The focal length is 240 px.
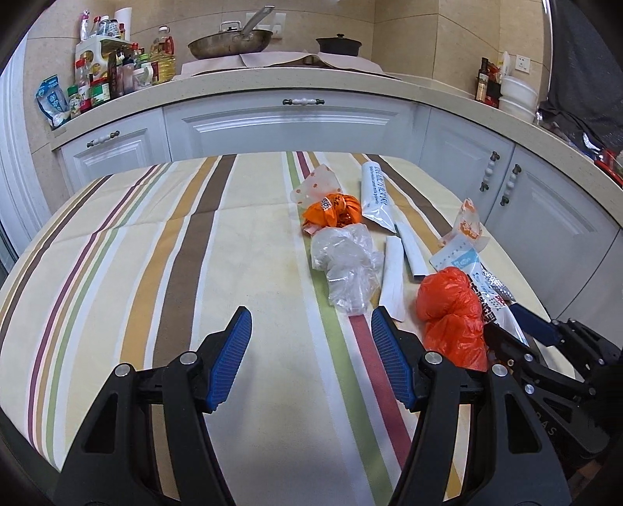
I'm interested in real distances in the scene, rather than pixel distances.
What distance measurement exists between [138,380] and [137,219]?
26.9cm

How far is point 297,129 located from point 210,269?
22.66 inches

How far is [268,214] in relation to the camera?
26.7 cm

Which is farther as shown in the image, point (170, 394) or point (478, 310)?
point (478, 310)

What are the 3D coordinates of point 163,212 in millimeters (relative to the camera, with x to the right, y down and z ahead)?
(-193, -50, 266)

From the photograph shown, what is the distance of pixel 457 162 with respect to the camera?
1.958 feet

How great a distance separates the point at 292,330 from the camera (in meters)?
0.160

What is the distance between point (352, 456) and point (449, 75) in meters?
1.141

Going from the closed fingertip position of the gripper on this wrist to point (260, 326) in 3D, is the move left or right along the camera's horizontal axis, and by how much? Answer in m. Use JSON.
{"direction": "left", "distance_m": 0.036}

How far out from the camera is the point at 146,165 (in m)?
0.539

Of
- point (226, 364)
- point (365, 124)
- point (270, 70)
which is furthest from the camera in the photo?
point (365, 124)

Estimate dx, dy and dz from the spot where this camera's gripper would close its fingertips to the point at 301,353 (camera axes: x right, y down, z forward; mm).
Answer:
(-7, 32, 17)

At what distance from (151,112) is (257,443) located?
0.711m

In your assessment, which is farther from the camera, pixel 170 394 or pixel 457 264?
pixel 457 264

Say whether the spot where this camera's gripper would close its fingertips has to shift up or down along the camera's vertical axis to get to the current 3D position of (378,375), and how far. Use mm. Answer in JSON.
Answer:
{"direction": "down", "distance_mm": 45}

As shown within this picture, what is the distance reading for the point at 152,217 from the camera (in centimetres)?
25.7

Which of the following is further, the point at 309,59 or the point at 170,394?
the point at 309,59

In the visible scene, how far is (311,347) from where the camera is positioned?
15.1cm

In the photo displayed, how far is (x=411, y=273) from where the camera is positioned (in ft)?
0.648

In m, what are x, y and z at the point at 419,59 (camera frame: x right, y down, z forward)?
(0.441, -0.793, 0.677)

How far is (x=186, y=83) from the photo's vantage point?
0.434 meters

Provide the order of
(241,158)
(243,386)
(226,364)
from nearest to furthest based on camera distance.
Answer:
(226,364) → (243,386) → (241,158)

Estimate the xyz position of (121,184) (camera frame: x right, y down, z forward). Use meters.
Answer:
(-0.370, -0.129, 0.342)

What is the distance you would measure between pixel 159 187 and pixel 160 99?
1.123 feet

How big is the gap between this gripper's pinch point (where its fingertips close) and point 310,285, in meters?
0.063

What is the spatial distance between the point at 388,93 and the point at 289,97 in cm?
31.1

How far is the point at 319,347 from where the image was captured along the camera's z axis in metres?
0.151
